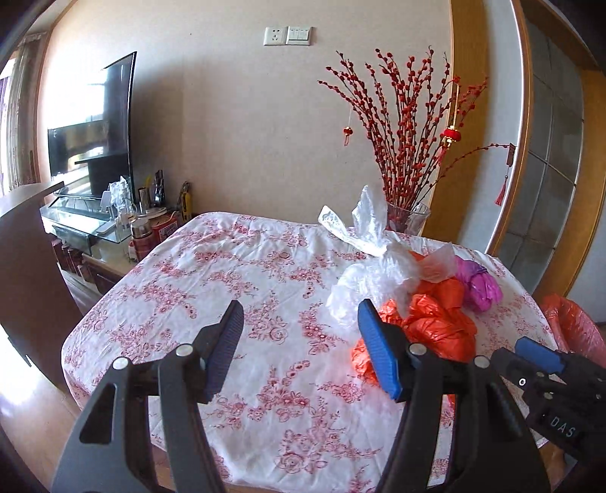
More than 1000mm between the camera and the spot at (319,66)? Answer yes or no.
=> No.
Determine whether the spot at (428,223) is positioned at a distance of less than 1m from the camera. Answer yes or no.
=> Yes.
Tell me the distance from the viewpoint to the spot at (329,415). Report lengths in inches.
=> Approx. 5.8in.
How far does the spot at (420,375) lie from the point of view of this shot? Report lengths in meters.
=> Approx. 0.061m.
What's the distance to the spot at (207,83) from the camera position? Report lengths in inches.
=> Approx. 27.3in.
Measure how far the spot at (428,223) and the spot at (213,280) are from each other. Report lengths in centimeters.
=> Approx. 79.7cm.
